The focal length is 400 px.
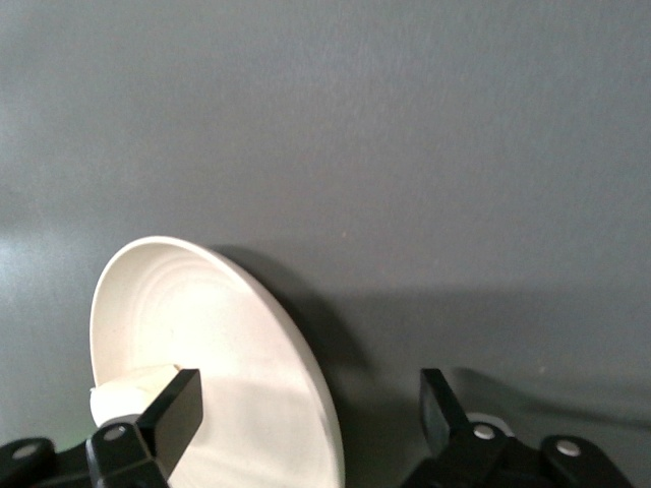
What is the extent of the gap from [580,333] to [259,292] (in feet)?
0.421

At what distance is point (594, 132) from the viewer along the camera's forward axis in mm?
121

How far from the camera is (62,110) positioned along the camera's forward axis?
28.4 centimetres

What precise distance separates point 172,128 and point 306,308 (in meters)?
0.129

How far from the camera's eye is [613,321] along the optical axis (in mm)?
127

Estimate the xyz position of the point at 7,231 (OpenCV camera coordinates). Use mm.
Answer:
(-308, -14, 374)

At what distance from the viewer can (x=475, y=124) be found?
0.455ft

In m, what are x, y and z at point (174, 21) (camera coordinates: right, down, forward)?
(-0.082, -0.120, 0.208)

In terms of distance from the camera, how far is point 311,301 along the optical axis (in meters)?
0.192

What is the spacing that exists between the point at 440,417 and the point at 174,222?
18.7 centimetres

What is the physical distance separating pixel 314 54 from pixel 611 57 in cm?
10.7

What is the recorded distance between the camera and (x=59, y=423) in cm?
38.9

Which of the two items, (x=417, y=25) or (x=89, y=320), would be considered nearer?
(x=417, y=25)

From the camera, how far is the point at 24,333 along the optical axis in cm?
39.6

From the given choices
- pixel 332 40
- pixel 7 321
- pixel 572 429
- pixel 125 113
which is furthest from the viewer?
pixel 7 321

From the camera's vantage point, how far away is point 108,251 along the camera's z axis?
0.285m

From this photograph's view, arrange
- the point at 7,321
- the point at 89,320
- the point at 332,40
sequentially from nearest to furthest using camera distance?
the point at 332,40, the point at 89,320, the point at 7,321

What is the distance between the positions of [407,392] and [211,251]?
0.113 meters

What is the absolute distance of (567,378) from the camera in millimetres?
137

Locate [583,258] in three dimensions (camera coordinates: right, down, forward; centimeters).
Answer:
(8.4, 0.4, 12.8)

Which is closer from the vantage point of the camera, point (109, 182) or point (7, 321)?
point (109, 182)

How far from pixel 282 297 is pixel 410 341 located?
0.069 metres

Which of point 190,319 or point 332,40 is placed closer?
point 332,40
